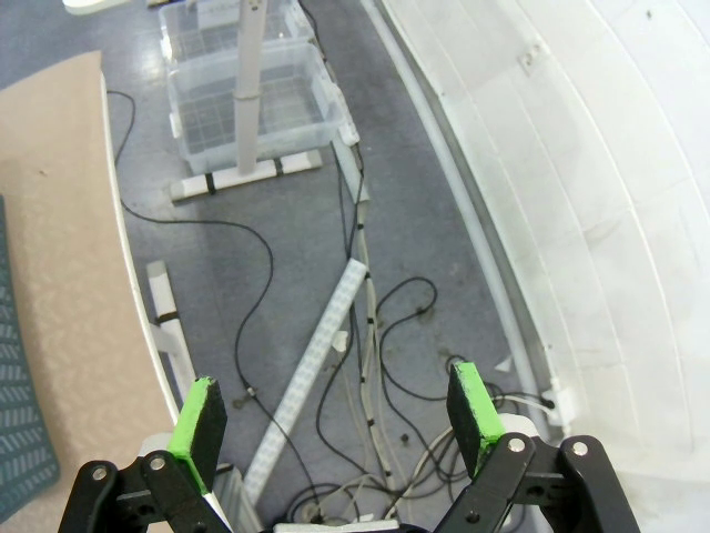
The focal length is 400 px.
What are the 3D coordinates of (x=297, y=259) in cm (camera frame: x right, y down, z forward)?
(-17.5, -5.6, 121.8)

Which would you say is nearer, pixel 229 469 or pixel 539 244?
pixel 229 469

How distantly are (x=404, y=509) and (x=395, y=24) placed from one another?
1.851 metres

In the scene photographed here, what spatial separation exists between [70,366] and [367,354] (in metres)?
0.996

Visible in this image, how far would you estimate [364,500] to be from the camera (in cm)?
111.1

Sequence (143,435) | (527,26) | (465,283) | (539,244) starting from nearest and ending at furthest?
(143,435) → (527,26) → (539,244) → (465,283)

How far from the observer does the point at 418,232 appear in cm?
134.1

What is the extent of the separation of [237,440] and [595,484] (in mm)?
1140

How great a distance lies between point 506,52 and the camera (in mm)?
1027

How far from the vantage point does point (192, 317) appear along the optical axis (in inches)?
43.59

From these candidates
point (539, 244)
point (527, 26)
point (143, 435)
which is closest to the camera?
point (143, 435)

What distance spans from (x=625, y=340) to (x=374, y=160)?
0.996 m

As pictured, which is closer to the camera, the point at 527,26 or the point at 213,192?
the point at 527,26

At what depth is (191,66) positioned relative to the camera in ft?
3.700

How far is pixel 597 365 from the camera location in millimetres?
1061

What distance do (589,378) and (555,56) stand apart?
0.964m

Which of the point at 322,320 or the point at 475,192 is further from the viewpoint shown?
the point at 475,192

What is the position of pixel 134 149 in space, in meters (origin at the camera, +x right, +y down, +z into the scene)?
(-0.742, -0.432, 1.166)

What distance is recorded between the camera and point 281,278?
3.918 feet

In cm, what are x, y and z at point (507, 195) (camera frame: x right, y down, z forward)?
(50.6, -27.2, 125.8)

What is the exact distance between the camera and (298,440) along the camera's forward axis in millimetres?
1106

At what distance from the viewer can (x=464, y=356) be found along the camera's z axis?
1288mm

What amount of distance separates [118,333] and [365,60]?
4.948 feet
